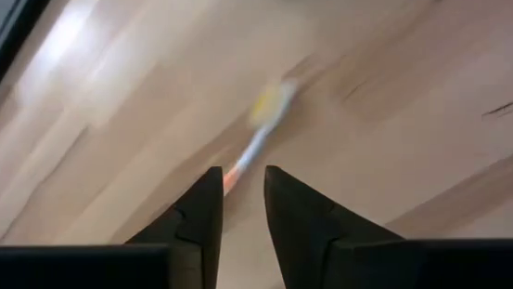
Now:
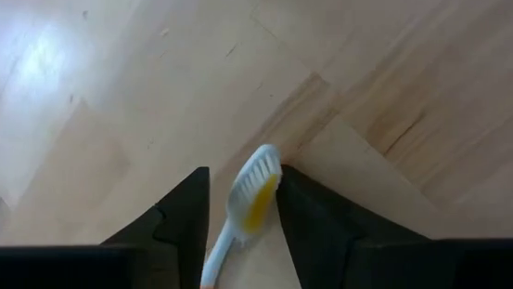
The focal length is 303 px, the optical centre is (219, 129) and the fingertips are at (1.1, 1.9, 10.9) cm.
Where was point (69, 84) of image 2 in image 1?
[149, 54]
